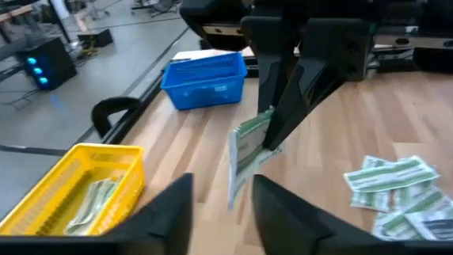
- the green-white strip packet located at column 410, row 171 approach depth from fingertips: 16.8 centimeters
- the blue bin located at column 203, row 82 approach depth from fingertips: 36.5 centimeters
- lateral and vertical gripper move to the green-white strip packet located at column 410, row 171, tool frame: Right by 22.8 centimeters / down by 7.3 centimeters
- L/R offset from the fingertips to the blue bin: Left by 1.2 centimeters
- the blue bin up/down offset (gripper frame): Up by 0.3 centimeters
